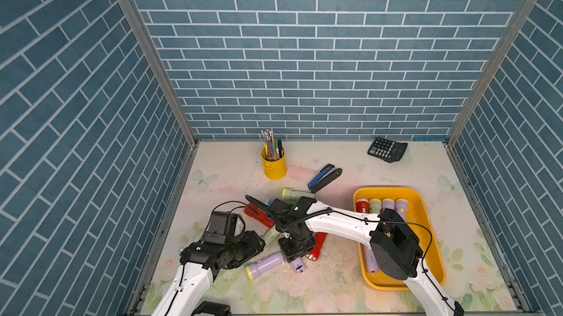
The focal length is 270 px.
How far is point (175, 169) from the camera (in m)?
1.140
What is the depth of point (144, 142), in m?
0.925
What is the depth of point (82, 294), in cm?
66.5
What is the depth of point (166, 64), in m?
0.998
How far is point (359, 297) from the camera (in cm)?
81.8
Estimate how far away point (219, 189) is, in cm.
107.8
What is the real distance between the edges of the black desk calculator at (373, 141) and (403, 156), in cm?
14.5
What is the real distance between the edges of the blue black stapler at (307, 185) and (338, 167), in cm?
14.9
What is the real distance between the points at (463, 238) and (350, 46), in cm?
78.0
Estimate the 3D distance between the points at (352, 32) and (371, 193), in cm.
56.7
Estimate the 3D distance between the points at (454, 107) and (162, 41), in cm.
115.3
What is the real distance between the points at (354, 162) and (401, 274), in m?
0.662
